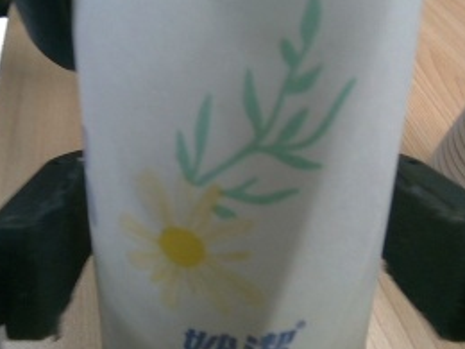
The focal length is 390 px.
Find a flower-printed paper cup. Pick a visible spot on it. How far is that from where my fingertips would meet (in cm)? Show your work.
Where the fingertips would meet: pixel (225, 172), depth ≈ 11.2 cm
Flower-printed paper cup: pixel (245, 34), depth ≈ 4.9 cm
Ahead = object depth − fingertip depth = 4.9 − 11.2 = -6.3 cm
Right of the fingertips ≈ -0.2 cm
Down from the fingertips ≈ -2.1 cm
Distance = √(ahead² + right² + down²) = √((-6.3)² + (-0.2)² + (-2.1)²) = 6.6 cm
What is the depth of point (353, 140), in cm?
5.7
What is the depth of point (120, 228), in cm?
6.4
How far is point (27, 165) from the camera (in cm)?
24.2
